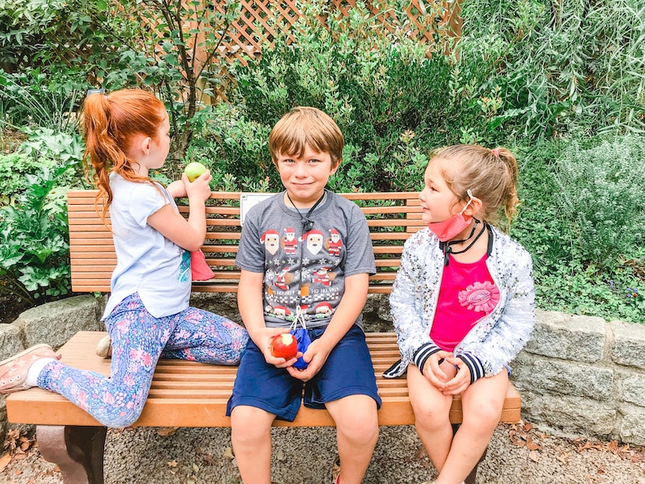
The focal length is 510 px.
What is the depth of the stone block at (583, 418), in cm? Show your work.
Edge pixels: (542, 408), (616, 421)
Actual size ~ 39.0 cm
Size in the image = sqrt((616 - 542)**2 + (421 - 408)**2) = 75 px
Distance from the camera = focal length * actual size / size in the image = 510 * 39.0 / 75 = 265.2 cm
